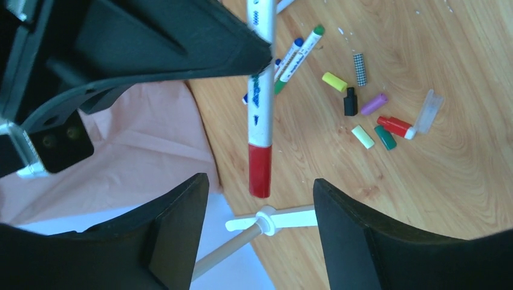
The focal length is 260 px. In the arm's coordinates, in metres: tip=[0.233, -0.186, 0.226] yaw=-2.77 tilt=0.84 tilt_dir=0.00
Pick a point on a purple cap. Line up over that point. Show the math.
Purple cap: pixel (380, 99)
Where the gripper would land: (259, 180)
Gap right in the image: about -0.022 m (measured parallel to the ground, though from here the point appears right of the landing spot)
Gap up in the image: about -0.016 m (measured parallel to the ground, though from here the point appears above the landing spot)
Image right, in the arm's axes = (cos(yaw), sin(yaw)) = (cos(-2.77), sin(-2.77)) = (-0.932, -0.363)
Image up, in the arm's axes = (-sin(yaw), cos(yaw)) = (0.363, -0.932)
Move = gap right * image right + gap up * image up = -0.022 * (-0.932, -0.363) + (-0.016) * (0.363, -0.932) = (0.015, 0.023) m
Target = tip + move = (0.233, -0.186) + (0.015, 0.023) = (0.248, -0.163) m
Length of the move = sqrt(0.015^2 + 0.023^2) = 0.027 m
Lined up already (within 0.02 m)? 0.027 >= 0.02, so no
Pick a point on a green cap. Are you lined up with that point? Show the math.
Green cap: pixel (389, 142)
Where the gripper would land: (259, 180)
Gap right in the image: about 0.000 m
Gap up in the image: about -0.062 m (measured parallel to the ground, though from here the point appears above the landing spot)
Image right, in the arm's axes = (cos(yaw), sin(yaw)) = (cos(-2.77), sin(-2.77)) = (-0.932, -0.363)
Image up, in the arm's axes = (-sin(yaw), cos(yaw)) = (0.363, -0.932)
Move = gap right * image right + gap up * image up = 0.000 * (-0.932, -0.363) + (-0.062) * (0.363, -0.932) = (-0.023, 0.058) m
Target = tip + move = (0.233, -0.186) + (-0.023, 0.058) = (0.210, -0.128) m
Length of the move = sqrt((-0.023)^2 + 0.058^2) = 0.062 m
Lined up (within 0.02 m)? 0.062 >= 0.02, so no
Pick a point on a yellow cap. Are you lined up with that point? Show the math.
Yellow cap: pixel (330, 78)
Where the gripper would land: (259, 180)
Gap right in the image: about -0.087 m (measured parallel to the ground, though from here the point appears right of the landing spot)
Gap up in the image: about -0.009 m (measured parallel to the ground, though from here the point appears above the landing spot)
Image right, in the arm's axes = (cos(yaw), sin(yaw)) = (cos(-2.77), sin(-2.77)) = (-0.932, -0.363)
Image up, in the arm's axes = (-sin(yaw), cos(yaw)) = (0.363, -0.932)
Move = gap right * image right + gap up * image up = -0.087 * (-0.932, -0.363) + (-0.009) * (0.363, -0.932) = (0.078, 0.040) m
Target = tip + move = (0.233, -0.186) + (0.078, 0.040) = (0.311, -0.146) m
Length of the move = sqrt(0.078^2 + 0.040^2) = 0.088 m
Lined up (within 0.02 m)? 0.088 >= 0.02, so no
